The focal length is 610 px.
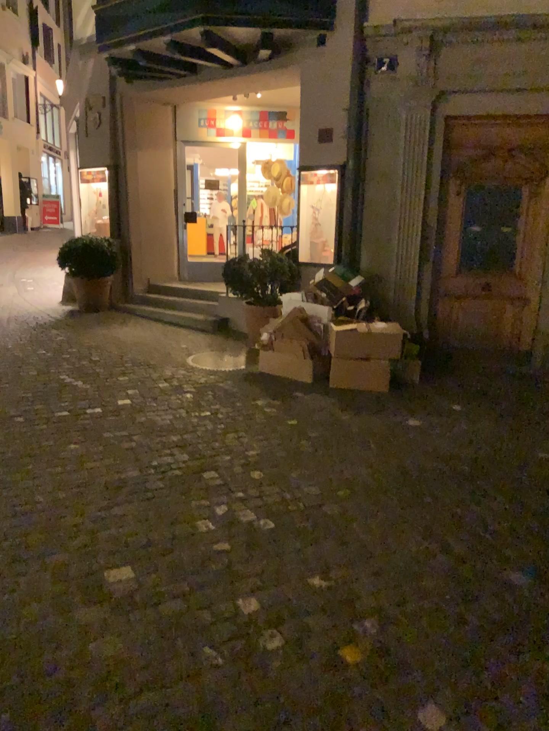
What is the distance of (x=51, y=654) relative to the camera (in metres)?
1.96

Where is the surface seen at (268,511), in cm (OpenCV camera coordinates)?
(-2, 77, 301)

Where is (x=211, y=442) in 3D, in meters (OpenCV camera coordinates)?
(-0.39, 0.54, 3.87)

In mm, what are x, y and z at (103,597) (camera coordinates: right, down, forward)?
(-636, 895, 2260)

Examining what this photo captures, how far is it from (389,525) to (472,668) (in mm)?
1004

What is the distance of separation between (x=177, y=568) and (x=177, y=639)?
0.45 m

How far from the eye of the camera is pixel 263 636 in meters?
2.08

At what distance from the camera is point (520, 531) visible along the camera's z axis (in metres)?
2.98

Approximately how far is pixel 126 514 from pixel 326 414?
204 cm

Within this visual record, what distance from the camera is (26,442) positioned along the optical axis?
369 centimetres

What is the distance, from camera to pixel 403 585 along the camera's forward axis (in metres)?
2.45

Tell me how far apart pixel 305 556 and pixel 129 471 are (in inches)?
48.9

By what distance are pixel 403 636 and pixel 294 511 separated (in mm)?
995

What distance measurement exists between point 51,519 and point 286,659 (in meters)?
1.39

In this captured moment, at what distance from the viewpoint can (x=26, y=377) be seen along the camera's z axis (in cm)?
495

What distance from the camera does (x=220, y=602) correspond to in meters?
2.26

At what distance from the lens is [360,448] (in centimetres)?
393

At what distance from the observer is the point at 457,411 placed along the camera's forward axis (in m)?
4.69
